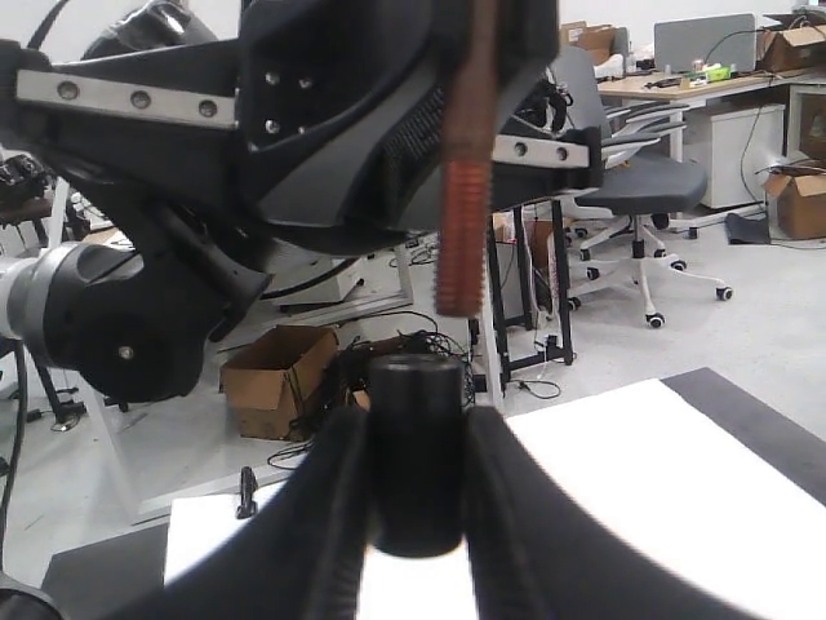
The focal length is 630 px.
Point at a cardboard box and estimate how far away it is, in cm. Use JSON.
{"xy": [798, 48], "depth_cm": 316.2}
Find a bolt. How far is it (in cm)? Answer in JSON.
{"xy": [67, 89], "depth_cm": 15.7}
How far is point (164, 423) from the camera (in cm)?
240.0
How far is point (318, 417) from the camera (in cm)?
208.7
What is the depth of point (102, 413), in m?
1.819
